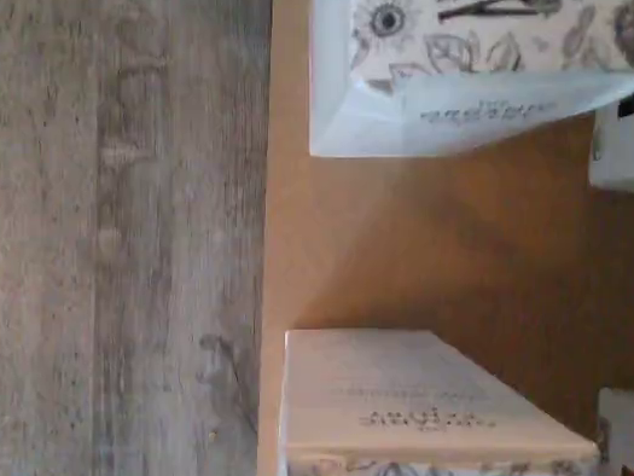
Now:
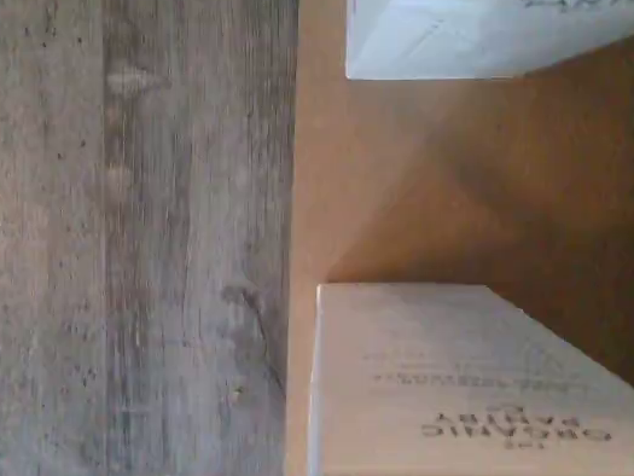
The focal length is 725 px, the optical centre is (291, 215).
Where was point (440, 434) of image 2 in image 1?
[372, 423]
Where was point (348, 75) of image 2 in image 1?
[311, 153]
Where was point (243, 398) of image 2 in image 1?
[218, 438]
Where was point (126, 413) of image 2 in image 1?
[110, 453]
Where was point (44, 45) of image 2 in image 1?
[44, 123]
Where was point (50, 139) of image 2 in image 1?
[47, 205]
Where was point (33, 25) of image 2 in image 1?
[36, 106]
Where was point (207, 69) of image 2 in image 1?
[188, 144]
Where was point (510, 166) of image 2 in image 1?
[446, 229]
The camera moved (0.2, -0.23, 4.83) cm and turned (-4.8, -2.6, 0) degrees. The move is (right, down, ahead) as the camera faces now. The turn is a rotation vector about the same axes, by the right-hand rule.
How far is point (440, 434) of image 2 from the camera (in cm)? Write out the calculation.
Same point in image 1: (372, 423)
Lens distortion: small
Without the rotation = (372, 423) rotated by (4.8, 2.6, 0) degrees = (404, 360)
Shift in y = 360 - 434 = -74 px
Pixels from centre = 360 - 215 = 145 px
Depth = (focal length * move down - pixels from centre * move ahead) / shift = (725 * (-0.23) - 145 * 4.83) / (-74) = (-166.75 - 700.35) / (-74) = -867.1 / (-74) = 11.7 cm
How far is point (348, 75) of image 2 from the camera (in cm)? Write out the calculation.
Same point in image 1: (311, 153)
Lens distortion: small
Without the rotation = (311, 153) rotated by (4.8, 2.6, 0) degrees = (344, 91)
Shift in y = 91 - 75 = 16 px
Pixels from centre = 91 - 215 = -124 px
Depth = (focal length * move down - pixels from centre * move ahead) / shift = (725 * (-0.23) - (-124) * 4.83) / 16 = (-166.75 - (-598.92)) / 16 = 432.17 / 16 = 27.0 cm
